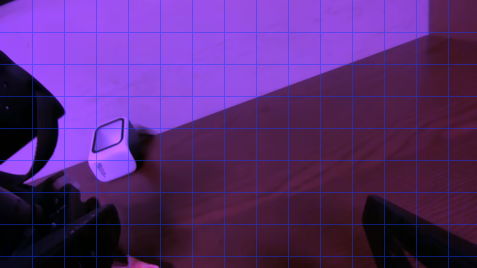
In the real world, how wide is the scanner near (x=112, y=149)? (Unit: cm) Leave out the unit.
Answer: 11.2
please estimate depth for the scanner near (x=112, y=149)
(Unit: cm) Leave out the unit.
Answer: 47.9
